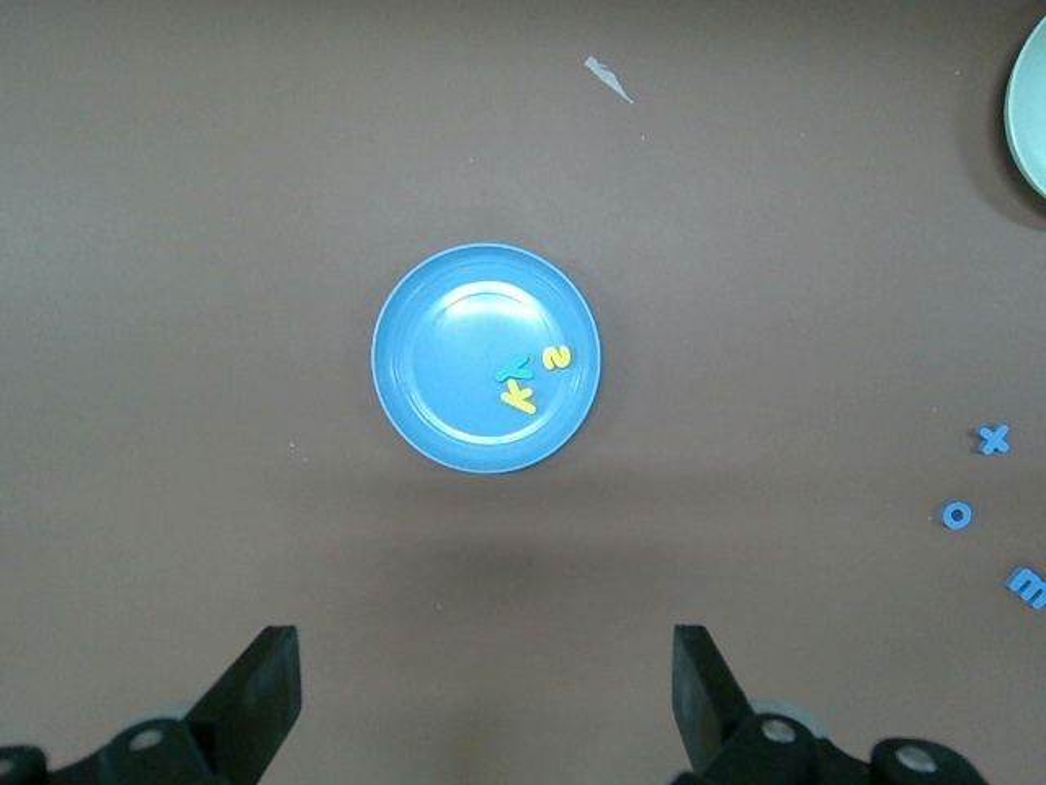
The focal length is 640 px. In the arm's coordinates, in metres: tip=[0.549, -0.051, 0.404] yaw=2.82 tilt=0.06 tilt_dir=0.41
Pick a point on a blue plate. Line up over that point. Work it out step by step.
Blue plate: at (484, 352)
Where the gripper would land: (536, 412)
Gap right in the picture ≈ -0.045 m
Gap up in the picture ≈ 0.053 m
Picture right, in the arm's axes = (cos(yaw), sin(yaw)) = (cos(2.82), sin(2.82)) = (-0.949, 0.316)
Picture up, in the arm's axes = (-sin(yaw), cos(yaw)) = (-0.316, -0.949)
Move = gap right · picture right + gap up · picture up = -0.045 · (-0.949, 0.316) + 0.053 · (-0.316, -0.949) = (0.026, -0.065) m
Target = tip + move = (0.549, -0.051) + (0.026, -0.065) = (0.575, -0.116) m
Distance to move = √(0.026² + (-0.065)²) = 0.070 m
Lined up before moving (within 0.02 m)? 0.070 ≥ 0.02, so no
